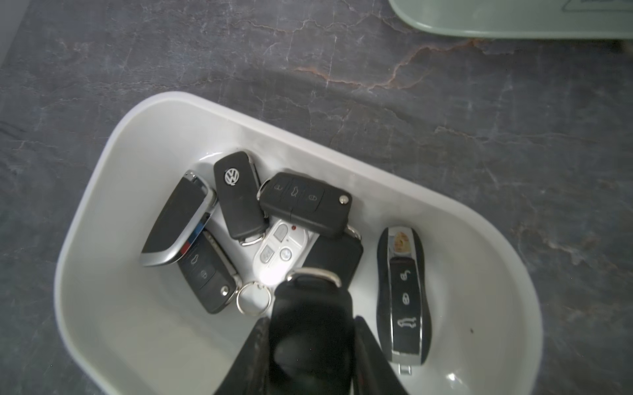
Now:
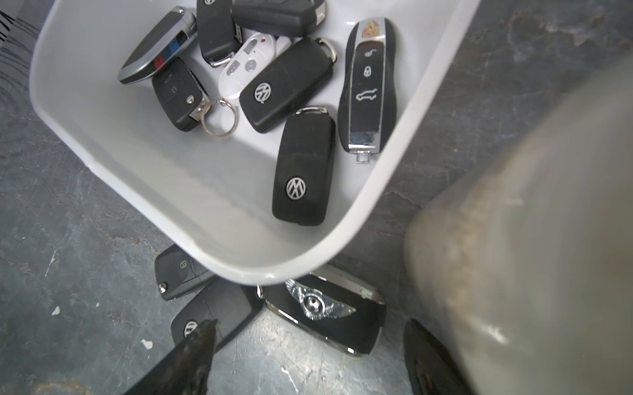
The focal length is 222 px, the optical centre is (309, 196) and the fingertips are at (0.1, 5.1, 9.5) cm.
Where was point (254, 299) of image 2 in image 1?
out of view
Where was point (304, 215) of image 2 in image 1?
out of view
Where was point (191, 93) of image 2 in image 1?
[225, 283]
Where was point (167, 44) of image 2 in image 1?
[192, 230]
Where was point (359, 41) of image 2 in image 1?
[392, 255]
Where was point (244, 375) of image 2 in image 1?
out of view
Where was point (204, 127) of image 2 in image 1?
[237, 306]
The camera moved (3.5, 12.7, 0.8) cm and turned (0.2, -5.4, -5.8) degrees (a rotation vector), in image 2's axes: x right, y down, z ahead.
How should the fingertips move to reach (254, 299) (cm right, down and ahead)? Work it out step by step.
Same point in image 1: out of view, so can't triangulate
Depth ≈ 13.6 cm
Right of the camera ≈ -3.4 cm
Down from the camera ≈ 5.9 cm
Offset = (right, down, depth) - fingertips = (-3.4, 5.9, 13.6) - (0.1, 5.1, 9.5) = (-3.5, 0.8, 4.1) cm
Between the fingers? no
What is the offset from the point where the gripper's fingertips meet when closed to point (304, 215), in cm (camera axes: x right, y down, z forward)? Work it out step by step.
Same point in image 1: out of view, so can't triangulate
Depth ≈ 12.7 cm
Right of the camera = (x - centre x) × depth / focal length = (304 - 309) × 12.7 / 222 = -0.3 cm
Down from the camera = (y - centre y) × depth / focal length = (215 - 196) × 12.7 / 222 = 1.1 cm
Offset = (right, down, depth) - fingertips = (-0.3, 1.1, 12.7) - (0.1, 5.1, 9.5) = (-0.4, -4.0, 3.2) cm
Between the fingers? no
